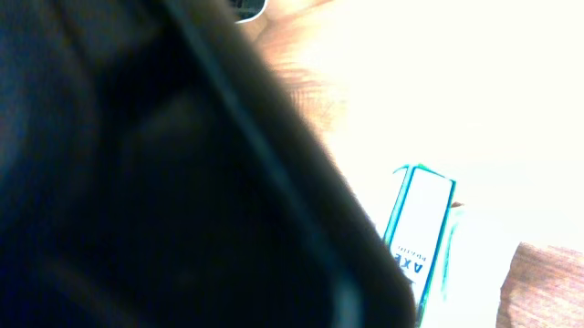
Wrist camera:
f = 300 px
lens-to-pixel (x=516, y=102) distance = 9.8 inches
viewer distance to pixel (x=333, y=97) = 16.5 inches
pixel (x=302, y=48) compared to pixel (x=549, y=71), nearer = Pixel (x=549, y=71)
pixel (x=302, y=48) / pixel (x=333, y=97) distance = 8.6 inches
depth to pixel (x=522, y=218) = 7.8 inches
pixel (x=477, y=47) distance to camera = 12.2 inches
camera-to-pixel (x=409, y=155) distance = 11.1 inches
